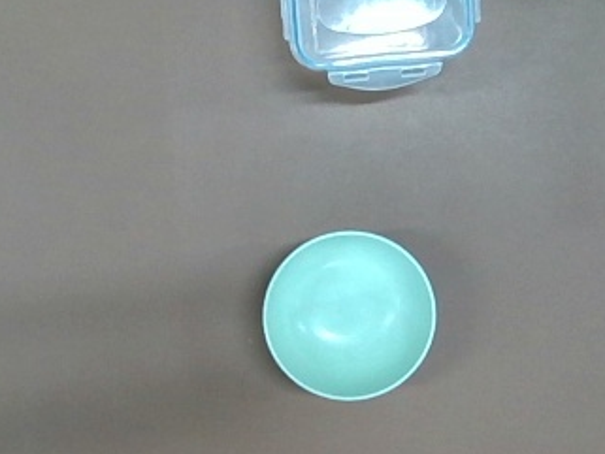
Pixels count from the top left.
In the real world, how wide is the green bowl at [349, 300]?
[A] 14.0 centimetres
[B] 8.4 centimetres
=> [A]
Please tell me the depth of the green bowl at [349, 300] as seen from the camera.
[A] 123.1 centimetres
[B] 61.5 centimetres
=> [B]
